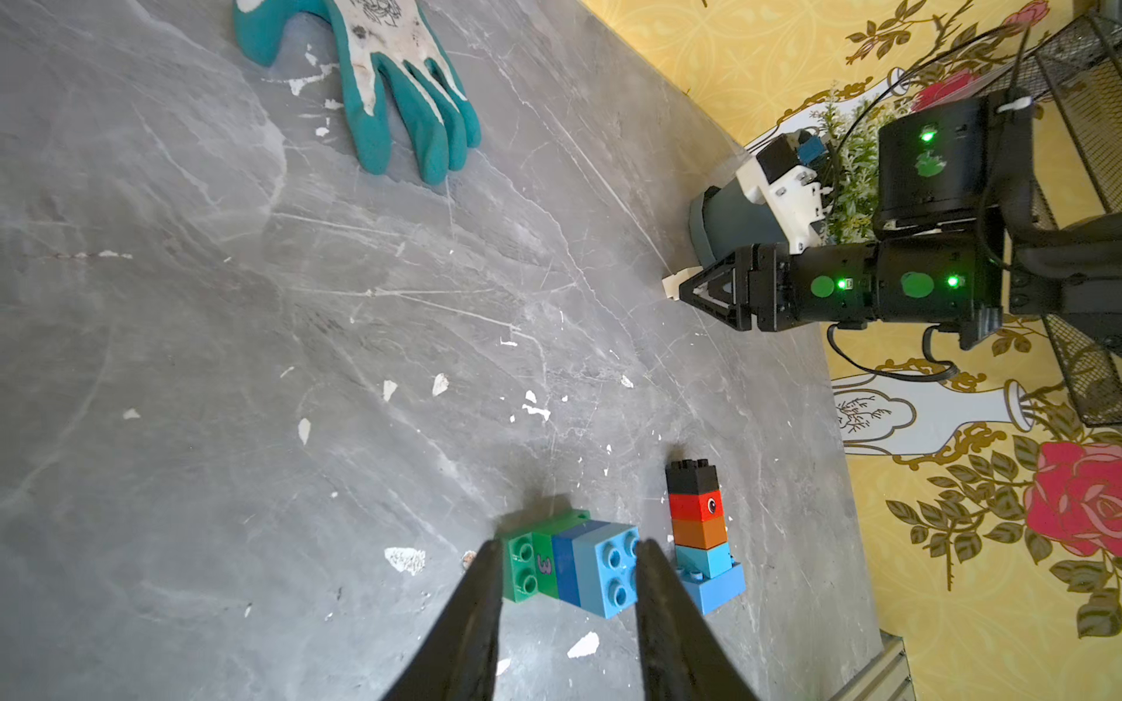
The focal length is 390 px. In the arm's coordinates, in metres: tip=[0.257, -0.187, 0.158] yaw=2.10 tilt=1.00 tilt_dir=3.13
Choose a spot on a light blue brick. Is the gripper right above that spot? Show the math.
Light blue brick: at (710, 561)
Going straight down, the gripper lands at: (385, 523)
Offset right in the image ≈ 0.241 m
Offset up in the image ≈ -0.036 m
Image right, in the arm's axes = (cos(yaw), sin(yaw)) = (cos(2.10), sin(2.10)) = (-0.505, 0.863)
Image up, in the arm's axes = (-sin(yaw), cos(yaw)) = (-0.863, -0.505)
Move = offset right × image right + offset up × image up = 0.241 × (-0.505, 0.863) + (-0.036) × (-0.863, -0.505) = (-0.091, 0.226) m
New position = tip + move = (0.257, -0.187) + (-0.091, 0.226) = (0.166, 0.039) m
Length of the move = √((-0.091)² + 0.226²) = 0.244 m
Lined up (within 0.02 m)? 0.244 ≥ 0.02, so no
